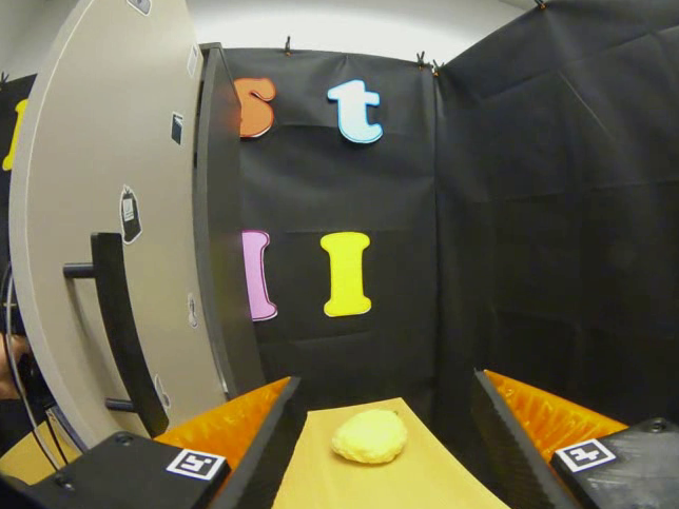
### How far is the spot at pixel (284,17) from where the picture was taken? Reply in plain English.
The depth of the spot at pixel (284,17) is 39.5 in.

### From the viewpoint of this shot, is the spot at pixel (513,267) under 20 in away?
no

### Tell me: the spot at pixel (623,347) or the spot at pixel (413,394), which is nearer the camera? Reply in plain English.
The spot at pixel (623,347) and the spot at pixel (413,394) differ in depth, and the closer of them is the spot at pixel (623,347).

